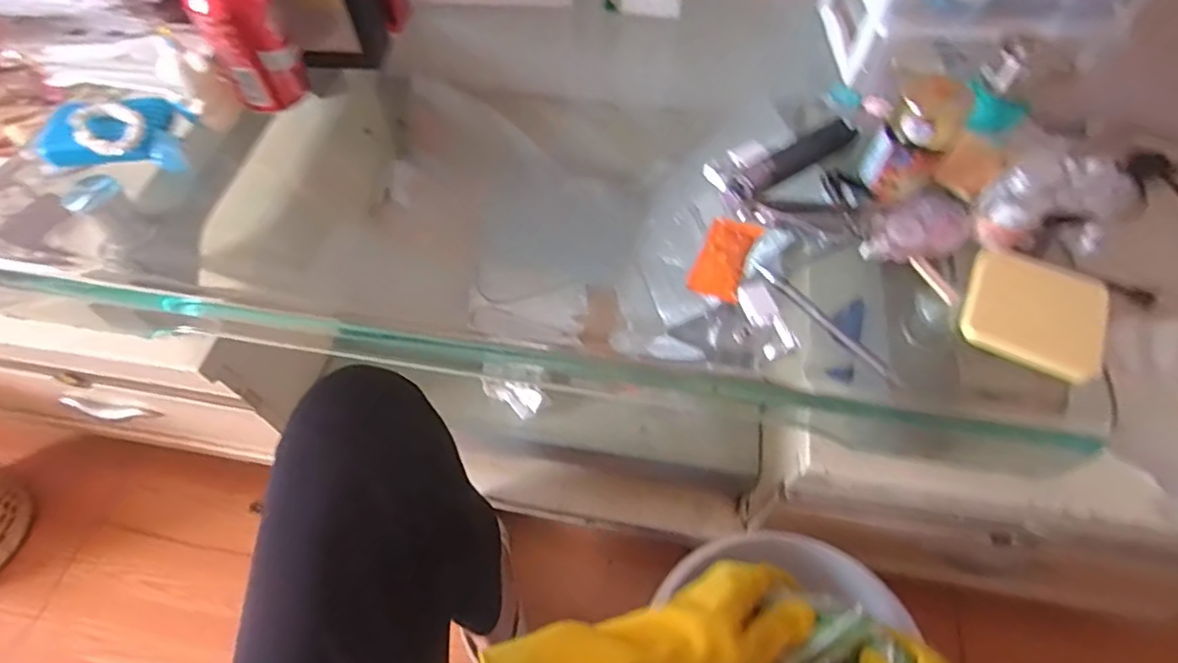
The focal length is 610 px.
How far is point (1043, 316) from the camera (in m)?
0.43
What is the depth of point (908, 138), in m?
0.44
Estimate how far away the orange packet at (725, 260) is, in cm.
46.7
